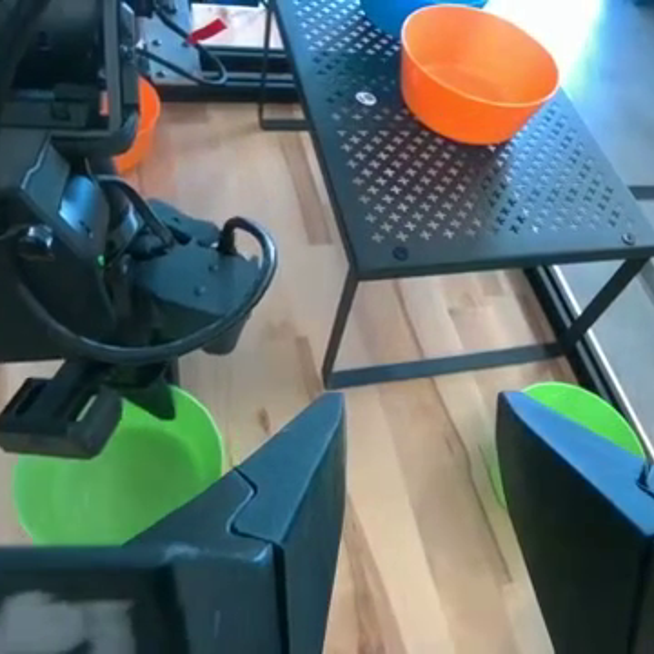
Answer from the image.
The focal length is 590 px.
Horizontal alignment with the green bowl at (88, 502) requires moving which way, left or right?
Left
Please say distance from gripper finger tip until the orange bowl at (480, 71). I need it in cm. No need to be exact. Don't use digits.
Forty-two centimetres
how far ahead along the gripper direction is the green bowl at (88, 502)
I need it in cm. No need to be exact. Don't use digits.
Twenty-two centimetres
Gripper-frame vertical error to the green bowl at (88, 502)? I need it in cm. No need to be exact. Don't use digits.
Nineteen centimetres down
